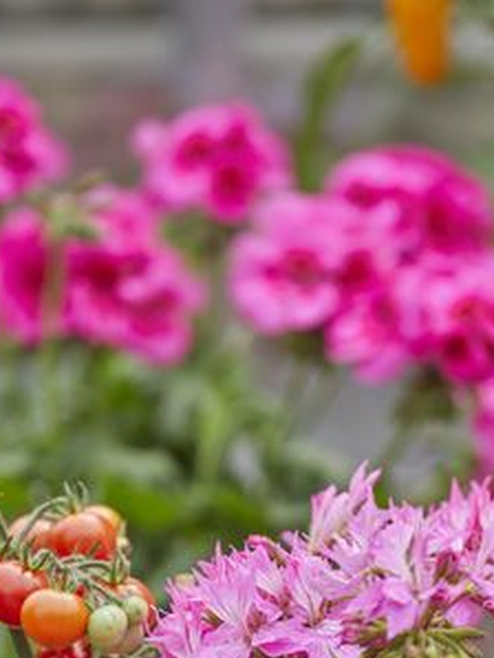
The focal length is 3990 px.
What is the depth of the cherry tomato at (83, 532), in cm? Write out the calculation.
Edges: (50, 535), (117, 535)
True size ≈ 2.6 cm
Size in pixels = 117 - 50 = 67 px
Depth = focal length * true size / size in pixels = 3990 * 2.6 / 67 = 154.8 cm
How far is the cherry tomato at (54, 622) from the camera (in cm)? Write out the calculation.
Edges: (20, 618), (88, 618)
True size ≈ 2.5 cm
Size in pixels = 88 - 20 = 68 px
Depth = focal length * true size / size in pixels = 3990 * 2.5 / 68 = 146.7 cm
